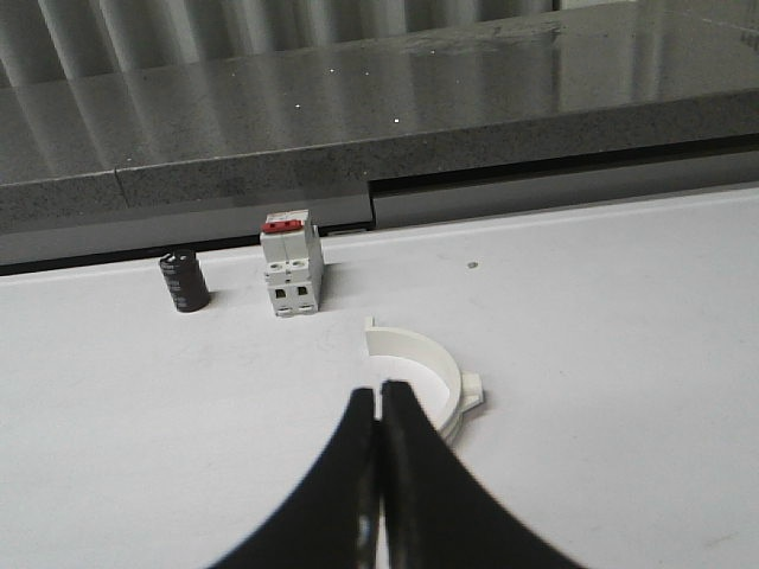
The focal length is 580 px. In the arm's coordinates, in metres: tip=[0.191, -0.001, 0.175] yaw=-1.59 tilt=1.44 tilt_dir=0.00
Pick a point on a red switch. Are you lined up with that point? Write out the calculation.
Red switch: at (292, 263)
Where the gripper would land if lowered vertically: below the image
Offset right in the image: about -0.089 m
Offset up in the image: about 0.318 m
Image right, in the arm's axes = (cos(yaw), sin(yaw)) = (cos(-1.59), sin(-1.59)) = (-0.019, -1.000)
Image up, in the arm's axes = (-sin(yaw), cos(yaw)) = (1.000, -0.019)
Move = offset right * image right + offset up * image up = -0.089 * (-0.019, -1.000) + 0.318 * (1.000, -0.019) = (0.320, 0.083) m
New position = tip + move = (0.191, -0.001) + (0.320, 0.083) = (0.511, 0.082) m
Length of the move = sqrt(0.320^2 + 0.083^2) = 0.331 m
Lined up (within 0.02 m)? 0.331 >= 0.02, so no
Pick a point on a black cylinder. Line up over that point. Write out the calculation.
Black cylinder: at (184, 282)
Where the gripper would land if lowered vertically: below the image
Offset right in the image: about -0.185 m
Offset up in the image: about 0.334 m
Image right, in the arm's axes = (cos(yaw), sin(yaw)) = (cos(-1.59), sin(-1.59)) = (-0.019, -1.000)
Image up, in the arm's axes = (-sin(yaw), cos(yaw)) = (1.000, -0.019)
Move = offset right * image right + offset up * image up = -0.185 * (-0.019, -1.000) + 0.334 * (1.000, -0.019) = (0.338, 0.179) m
New position = tip + move = (0.191, -0.001) + (0.338, 0.179) = (0.529, 0.178) m
Length of the move = sqrt(0.338^2 + 0.179^2) = 0.382 m
Lined up before moving (within 0.02 m)? 0.382 >= 0.02, so no
